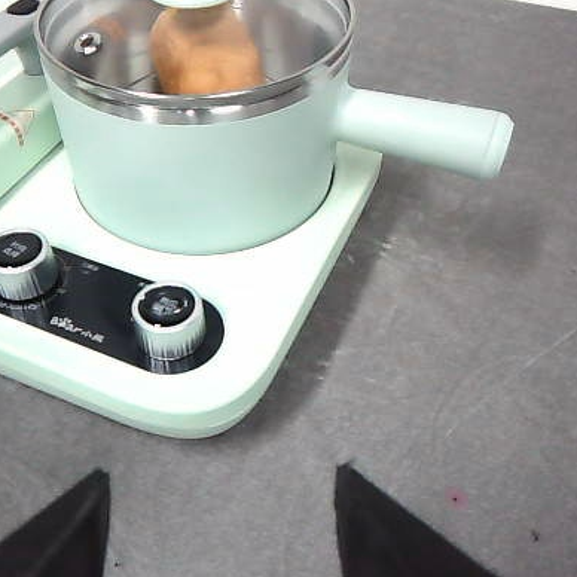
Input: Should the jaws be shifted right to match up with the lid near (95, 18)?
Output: No.
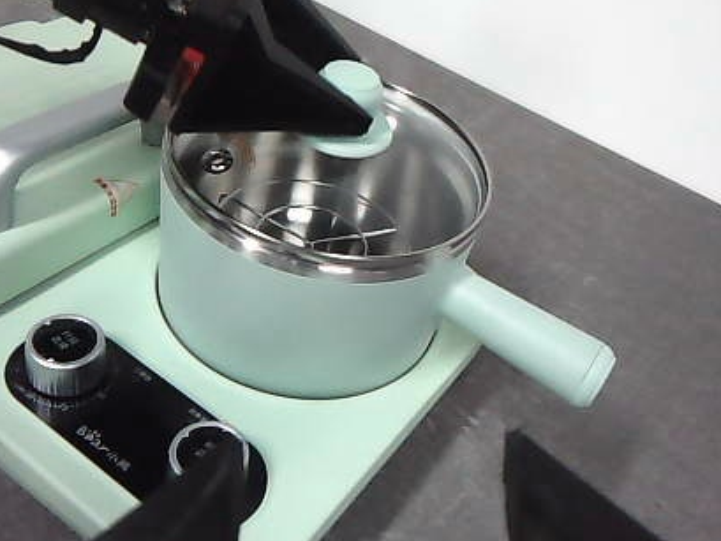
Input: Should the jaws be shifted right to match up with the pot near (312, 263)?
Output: No.
